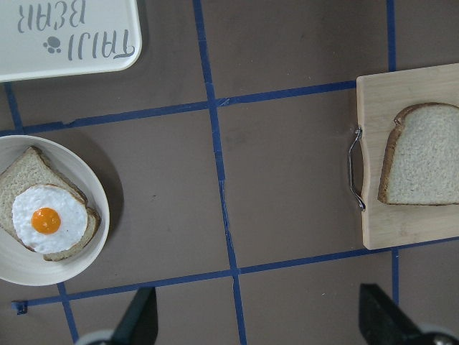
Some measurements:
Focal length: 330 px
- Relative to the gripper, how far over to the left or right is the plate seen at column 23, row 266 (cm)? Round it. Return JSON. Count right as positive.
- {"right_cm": -30}
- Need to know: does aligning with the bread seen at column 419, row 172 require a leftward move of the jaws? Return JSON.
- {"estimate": false}
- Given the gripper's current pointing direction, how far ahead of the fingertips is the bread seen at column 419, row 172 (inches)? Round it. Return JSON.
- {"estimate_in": 11}
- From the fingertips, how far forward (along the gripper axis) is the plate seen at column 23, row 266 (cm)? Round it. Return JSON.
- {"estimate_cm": 28}
